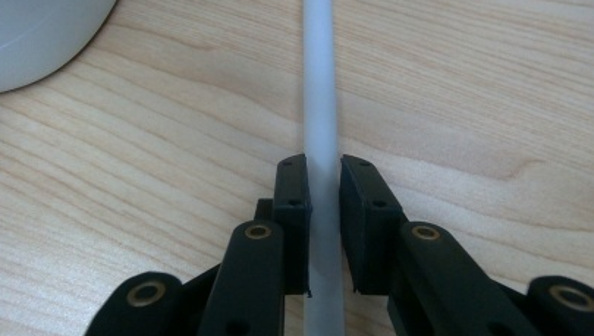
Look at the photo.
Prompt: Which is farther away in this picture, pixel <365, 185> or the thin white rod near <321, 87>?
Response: the thin white rod near <321, 87>

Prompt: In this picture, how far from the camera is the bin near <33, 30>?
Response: 10.6cm

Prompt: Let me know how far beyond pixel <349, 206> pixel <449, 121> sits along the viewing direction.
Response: 3.9cm

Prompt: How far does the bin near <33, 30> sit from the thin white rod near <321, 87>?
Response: 10.1cm

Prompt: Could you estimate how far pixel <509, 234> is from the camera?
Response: 11.2cm

